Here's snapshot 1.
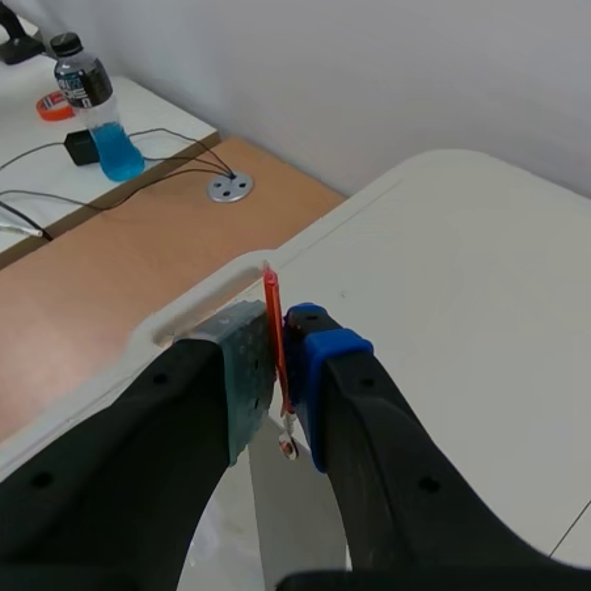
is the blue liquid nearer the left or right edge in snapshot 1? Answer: left
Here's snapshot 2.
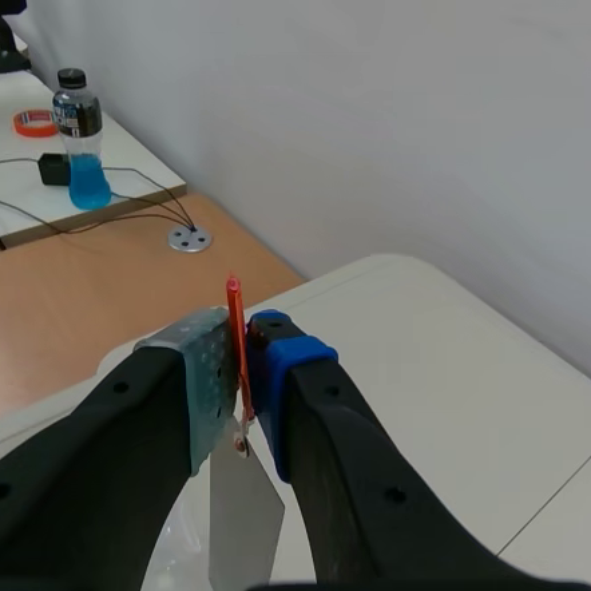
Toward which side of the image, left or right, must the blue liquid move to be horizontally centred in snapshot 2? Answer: right
